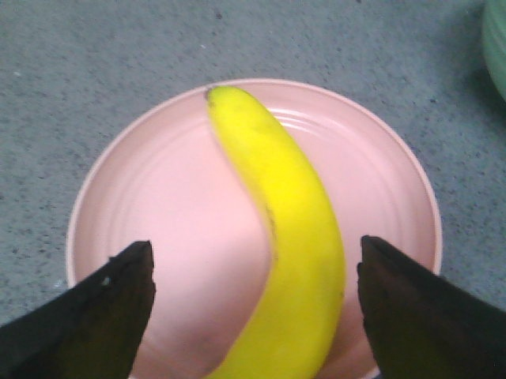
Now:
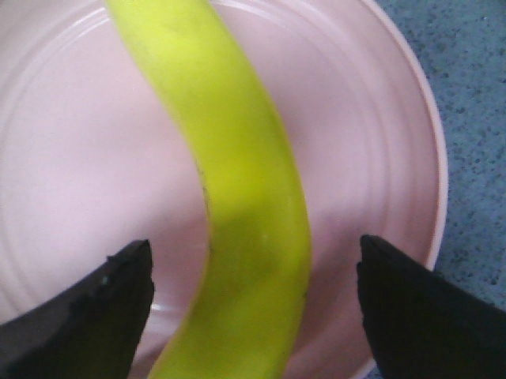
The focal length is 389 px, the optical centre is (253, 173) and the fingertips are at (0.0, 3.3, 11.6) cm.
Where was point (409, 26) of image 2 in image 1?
[408, 138]
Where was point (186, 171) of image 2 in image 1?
[253, 225]
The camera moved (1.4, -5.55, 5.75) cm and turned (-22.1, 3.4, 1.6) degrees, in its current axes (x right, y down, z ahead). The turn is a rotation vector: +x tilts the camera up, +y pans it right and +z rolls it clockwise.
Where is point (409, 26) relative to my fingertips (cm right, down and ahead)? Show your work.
Same point in image 1: (408, 138)
Lens distortion: small
With the camera's turn undone = (408, 138) rotated by (22.1, -3.4, -1.6) degrees = (395, -29)
Disparity in y = -29 − 26 = -55 px
Pixels from centre = -29 − 173 = -202 px
Depth = (focal length × move down − pixels from centre × move ahead) / disparity = (389 × (-5.55) − (-202) × 5.75) / (-55) = (-2158.95 − (-1161.5)) / (-55) = -997.45 / (-55) = 18.1 cm
Right of the camera = (x − centre x) × depth / focal length = (409 − 253) × 18.1 / 389 = 7.3 cm
Down from the camera = (y − centre y) × depth / focal length = (26 − 173) × 18.1 / 389 = -6.8 cm
From the fingertips = (right, down, depth) − fingertips = (7.3, -6.8, 18.1) − (0.0, 3.3, 11.6) = (7.3, -10.1, 6.5) cm
Between the fingers? no
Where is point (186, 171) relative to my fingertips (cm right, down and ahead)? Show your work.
Same point in image 1: (253, 225)
Lens distortion: small
With the camera's turn undone = (253, 225) rotated by (22.1, -3.4, -1.6) degrees = (229, 73)
Disparity in y = 73 − 171 = -98 px
Pixels from centre = 73 − 173 = -100 px
Depth = (focal length × move down − pixels from centre × move ahead) / disparity = (389 × (-5.55) − (-100) × 5.75) / (-98) = (-2158.95 − (-575)) / (-98) = -1583.95 / (-98) = 16.2 cm
Right of the camera = (x − centre x) × depth / focal length = (186 − 253) × 16.2 / 389 = -2.8 cm
Down from the camera = (y − centre y) × depth / focal length = (171 − 173) × 16.2 / 389 = -0.1 cm
From the fingertips = (right, down, depth) − fingertips = (-2.8, -0.1, 16.2) − (0.0, 3.3, 11.6) = (-2.8, -3.4, 4.6) cm
Between the fingers? no
